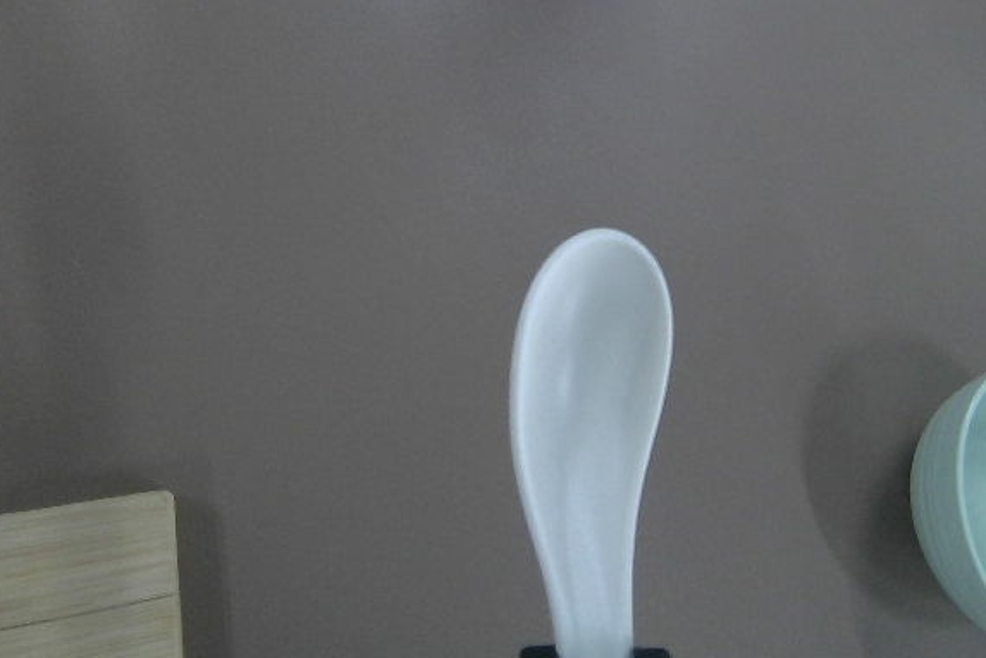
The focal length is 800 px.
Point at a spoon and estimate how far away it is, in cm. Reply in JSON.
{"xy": [594, 331], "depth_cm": 17.9}
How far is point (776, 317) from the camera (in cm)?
39.3
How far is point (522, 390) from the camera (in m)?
0.17
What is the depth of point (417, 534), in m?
0.30
